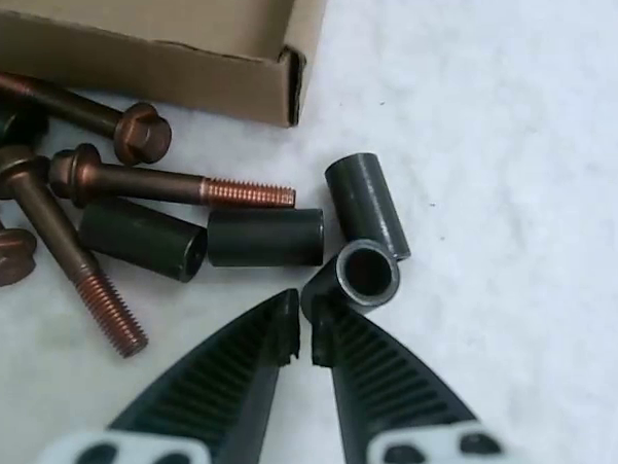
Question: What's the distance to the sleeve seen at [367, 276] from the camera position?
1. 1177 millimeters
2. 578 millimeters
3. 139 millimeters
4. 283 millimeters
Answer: 3. 139 millimeters

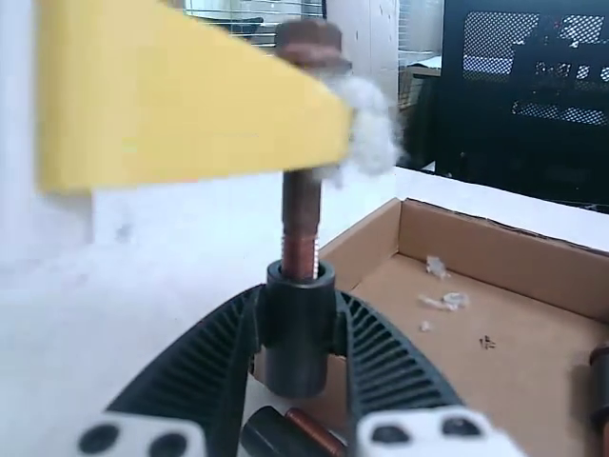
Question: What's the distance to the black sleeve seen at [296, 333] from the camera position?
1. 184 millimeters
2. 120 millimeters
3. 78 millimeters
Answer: 2. 120 millimeters

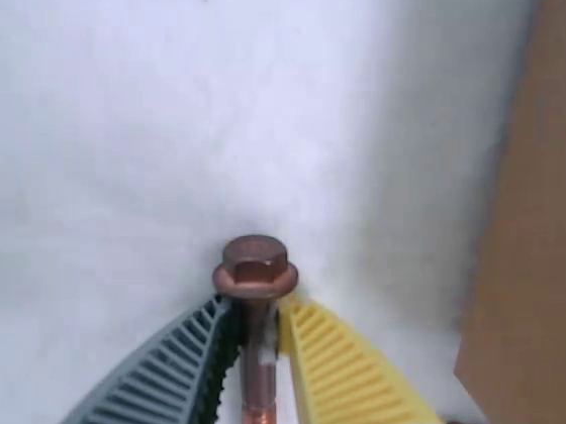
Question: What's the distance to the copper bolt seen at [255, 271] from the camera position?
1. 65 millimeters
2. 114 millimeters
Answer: 2. 114 millimeters

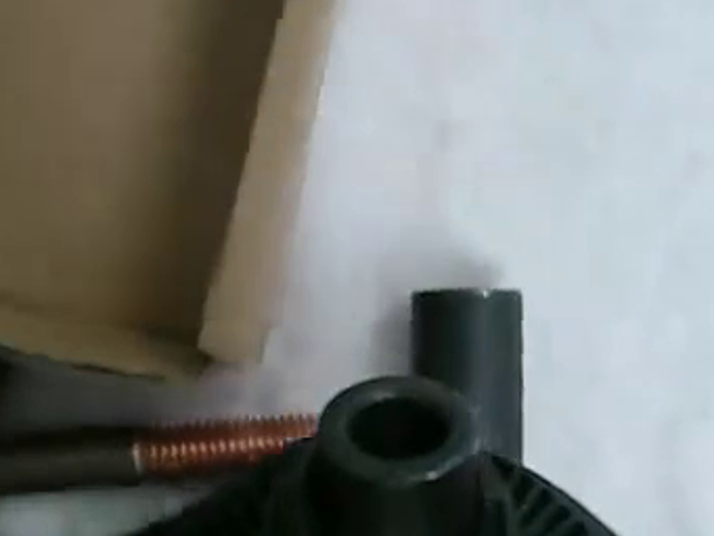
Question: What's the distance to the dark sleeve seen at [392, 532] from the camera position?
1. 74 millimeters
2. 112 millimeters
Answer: 2. 112 millimeters

